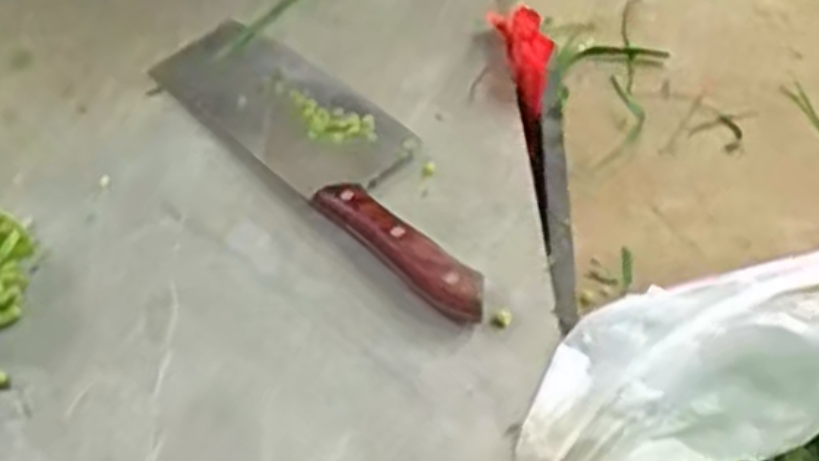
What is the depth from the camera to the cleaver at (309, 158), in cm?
62.2
